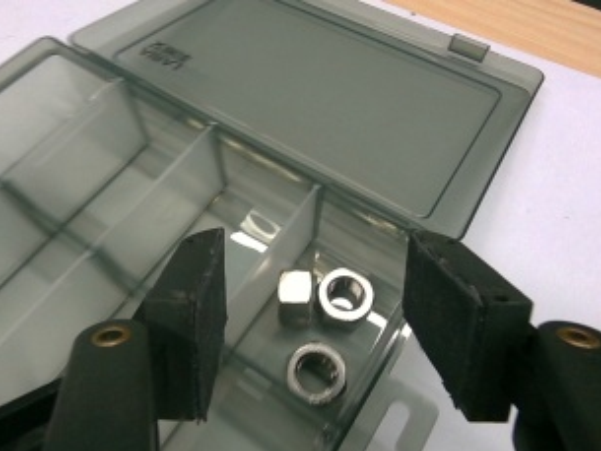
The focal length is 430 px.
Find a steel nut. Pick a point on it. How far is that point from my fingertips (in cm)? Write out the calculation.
Where the fingertips would meet: at (313, 260), depth ≈ 11.2 cm
Steel nut: at (296, 288), depth ≈ 15.6 cm
Forward = object depth - fingertip depth = 15.6 - 11.2 = 4.4 cm
Right of the fingertips ≈ -0.2 cm
Down from the fingertips ≈ 1.3 cm
Distance = √(forward² + right² + down²) = √(4.4² + (-0.2)² + 1.3²) = 4.6 cm
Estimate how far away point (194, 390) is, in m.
0.072
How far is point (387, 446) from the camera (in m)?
0.149
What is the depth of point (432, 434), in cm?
15.1
